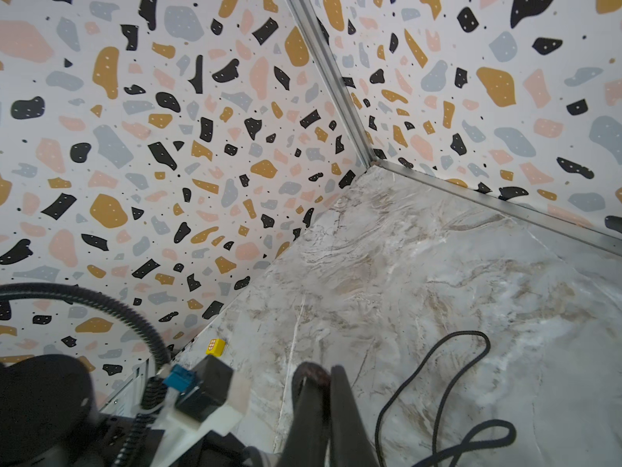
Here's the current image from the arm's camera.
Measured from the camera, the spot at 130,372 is 0.694 metres away.
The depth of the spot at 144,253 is 0.606 metres.
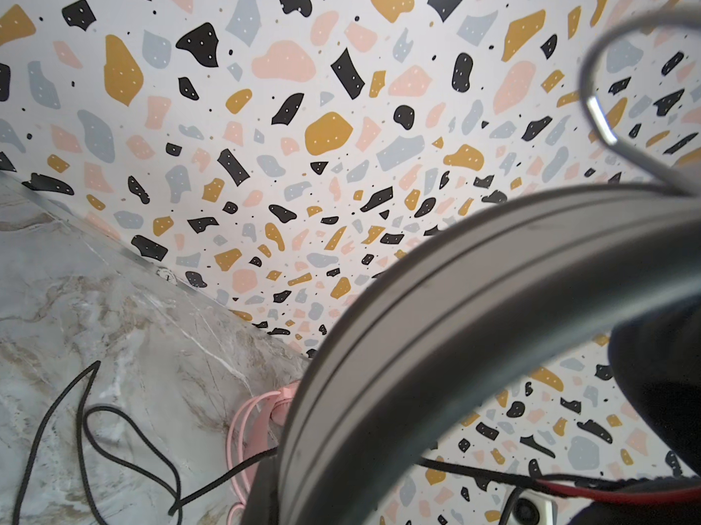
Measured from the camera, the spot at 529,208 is 0.073 metres away.
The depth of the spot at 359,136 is 0.498 metres.
